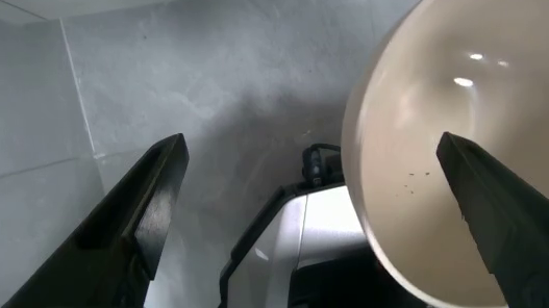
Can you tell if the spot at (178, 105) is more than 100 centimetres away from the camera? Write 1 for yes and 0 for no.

0

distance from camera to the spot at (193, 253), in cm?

It's 70.8 centimetres away.

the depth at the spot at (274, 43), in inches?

Around 24.9 inches.

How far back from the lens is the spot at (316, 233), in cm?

It's 46.5 centimetres away.

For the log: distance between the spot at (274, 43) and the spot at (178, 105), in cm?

It comes to 21.4 centimetres.

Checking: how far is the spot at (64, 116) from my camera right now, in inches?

22.9 inches.

